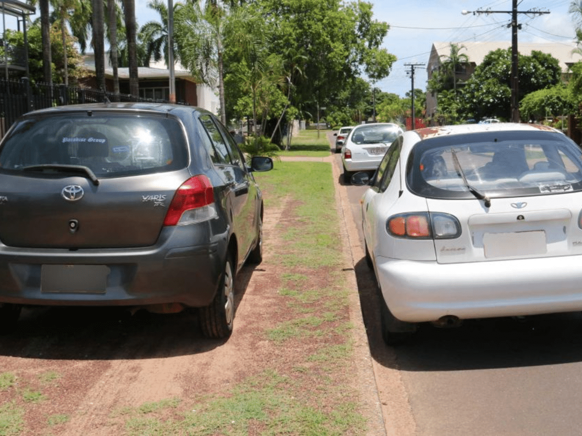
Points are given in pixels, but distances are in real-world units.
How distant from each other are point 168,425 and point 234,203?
8.44 feet

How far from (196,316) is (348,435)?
2754 mm

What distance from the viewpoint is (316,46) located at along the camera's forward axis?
4227cm

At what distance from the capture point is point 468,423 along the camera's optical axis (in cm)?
412

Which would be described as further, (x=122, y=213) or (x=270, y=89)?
(x=270, y=89)

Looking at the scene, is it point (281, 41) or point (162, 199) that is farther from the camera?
point (281, 41)

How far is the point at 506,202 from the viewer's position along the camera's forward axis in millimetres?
4904

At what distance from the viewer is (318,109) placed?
241ft

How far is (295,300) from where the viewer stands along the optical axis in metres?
6.67

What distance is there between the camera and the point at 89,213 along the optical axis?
16.3 feet

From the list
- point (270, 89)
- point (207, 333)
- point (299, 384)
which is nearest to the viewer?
point (299, 384)

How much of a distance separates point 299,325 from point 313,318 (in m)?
0.19

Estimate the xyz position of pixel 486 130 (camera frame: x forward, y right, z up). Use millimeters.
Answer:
(5622, 1435, 643)

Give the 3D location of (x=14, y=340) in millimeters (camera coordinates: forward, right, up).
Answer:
(5585, -2000, -891)

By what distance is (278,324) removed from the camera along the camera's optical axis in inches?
234

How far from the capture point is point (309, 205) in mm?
13669

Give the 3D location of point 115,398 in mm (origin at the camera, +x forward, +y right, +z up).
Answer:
(4404, -1001, -1033)

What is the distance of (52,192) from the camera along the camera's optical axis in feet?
16.4

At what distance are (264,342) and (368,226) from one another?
5.61 ft

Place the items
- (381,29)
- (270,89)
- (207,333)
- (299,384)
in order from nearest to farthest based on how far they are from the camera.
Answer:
(299,384)
(207,333)
(270,89)
(381,29)

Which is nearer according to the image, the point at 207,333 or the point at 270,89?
the point at 207,333

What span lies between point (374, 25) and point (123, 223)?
139 ft

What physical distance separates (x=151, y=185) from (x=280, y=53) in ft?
126
